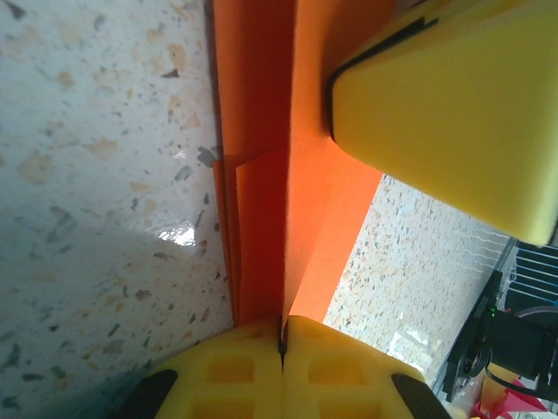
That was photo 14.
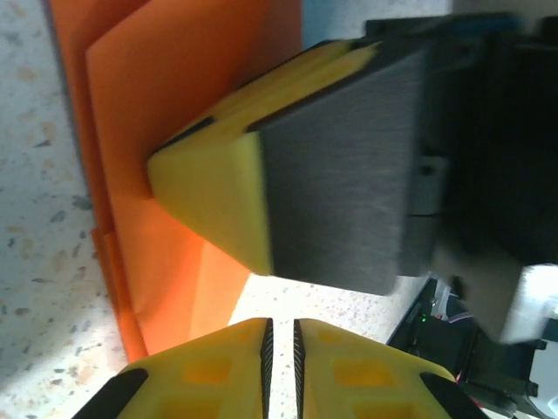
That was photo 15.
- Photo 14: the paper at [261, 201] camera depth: 73 millimetres
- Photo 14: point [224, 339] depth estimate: 75 millimetres
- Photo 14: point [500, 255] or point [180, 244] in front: Point [180, 244]
